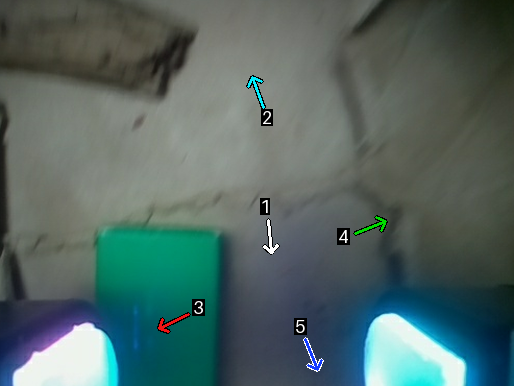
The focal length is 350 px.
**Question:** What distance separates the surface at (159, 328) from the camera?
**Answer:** About 7.7 centimetres from the camera.

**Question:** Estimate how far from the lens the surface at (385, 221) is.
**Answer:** Its depth is about 9.5 centimetres.

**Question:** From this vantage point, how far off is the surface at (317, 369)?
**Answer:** I'd estimate 9.4 centimetres.

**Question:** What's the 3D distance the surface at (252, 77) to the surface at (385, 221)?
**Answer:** ~5.3 centimetres

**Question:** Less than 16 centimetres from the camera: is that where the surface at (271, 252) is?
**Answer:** Yes

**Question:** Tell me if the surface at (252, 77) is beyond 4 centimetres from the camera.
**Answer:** Yes

